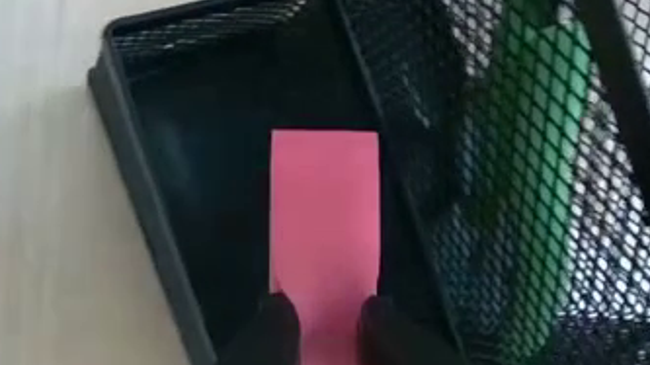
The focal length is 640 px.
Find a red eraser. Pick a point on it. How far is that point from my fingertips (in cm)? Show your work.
Where the fingertips would meet: at (342, 324), depth ≈ 10.9 cm
Red eraser: at (325, 258), depth ≈ 10.0 cm
Forward = object depth - fingertip depth = 10.0 - 10.9 = -0.9 cm
Right of the fingertips ≈ -0.4 cm
Down from the fingertips ≈ -1.2 cm
Total distance = √(forward² + right² + down²) = √((-0.9)² + (-0.4)² + (-1.2)²) = 1.6 cm
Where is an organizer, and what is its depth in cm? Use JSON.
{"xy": [170, 239], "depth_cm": 13.5}
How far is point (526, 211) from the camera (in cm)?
11.3
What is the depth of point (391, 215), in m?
0.144
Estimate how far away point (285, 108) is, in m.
0.167
